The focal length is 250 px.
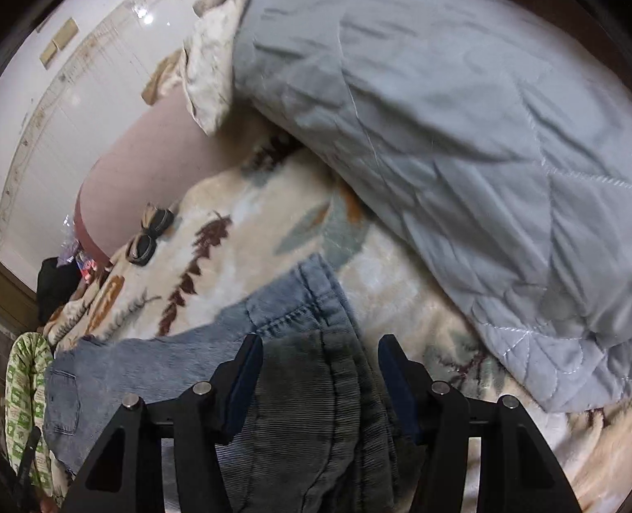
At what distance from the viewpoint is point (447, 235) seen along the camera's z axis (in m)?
0.120

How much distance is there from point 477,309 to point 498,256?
0.035 m

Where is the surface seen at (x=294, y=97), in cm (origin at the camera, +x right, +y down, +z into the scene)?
(-1.6, -12.1, 16.2)

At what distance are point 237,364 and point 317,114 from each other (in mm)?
160

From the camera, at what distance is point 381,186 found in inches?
6.07

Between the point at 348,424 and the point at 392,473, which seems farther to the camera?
the point at 348,424

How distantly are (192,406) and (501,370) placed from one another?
14.9 centimetres

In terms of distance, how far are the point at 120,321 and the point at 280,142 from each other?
1.125ft

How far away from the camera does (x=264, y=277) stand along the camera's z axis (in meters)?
0.209

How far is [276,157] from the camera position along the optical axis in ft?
1.008

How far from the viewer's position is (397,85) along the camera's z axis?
10.0 centimetres

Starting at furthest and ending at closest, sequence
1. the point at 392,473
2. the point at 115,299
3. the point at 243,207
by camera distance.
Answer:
the point at 115,299
the point at 243,207
the point at 392,473

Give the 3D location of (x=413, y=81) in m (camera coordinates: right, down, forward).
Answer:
(0.046, -0.087, 0.094)

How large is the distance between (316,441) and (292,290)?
0.096 m

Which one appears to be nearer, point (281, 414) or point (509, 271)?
point (509, 271)

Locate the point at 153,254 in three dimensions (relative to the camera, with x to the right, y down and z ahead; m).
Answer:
(-0.254, -0.008, 0.334)

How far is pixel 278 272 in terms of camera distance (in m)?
0.205

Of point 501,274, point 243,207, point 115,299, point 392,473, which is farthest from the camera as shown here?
point 115,299

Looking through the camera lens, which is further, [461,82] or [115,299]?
[115,299]

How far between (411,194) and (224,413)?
5.30 inches

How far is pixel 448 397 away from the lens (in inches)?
2.43

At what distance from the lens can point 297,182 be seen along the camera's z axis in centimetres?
26.8

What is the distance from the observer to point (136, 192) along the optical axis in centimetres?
38.2
